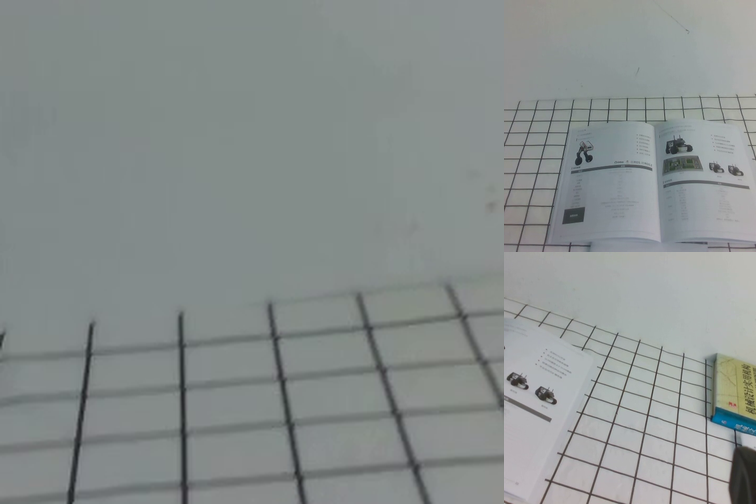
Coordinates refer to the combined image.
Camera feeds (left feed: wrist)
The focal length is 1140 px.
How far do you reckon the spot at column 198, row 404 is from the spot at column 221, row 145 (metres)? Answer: Best guess: 0.133 metres.
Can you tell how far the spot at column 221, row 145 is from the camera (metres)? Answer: It's about 0.587 metres away.
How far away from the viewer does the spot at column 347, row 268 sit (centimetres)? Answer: Roughly 63.0 centimetres.
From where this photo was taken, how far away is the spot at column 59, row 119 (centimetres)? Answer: 57.0 centimetres or so.
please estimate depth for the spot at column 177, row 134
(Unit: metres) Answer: About 0.581 metres.
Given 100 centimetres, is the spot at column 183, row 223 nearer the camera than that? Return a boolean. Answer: True
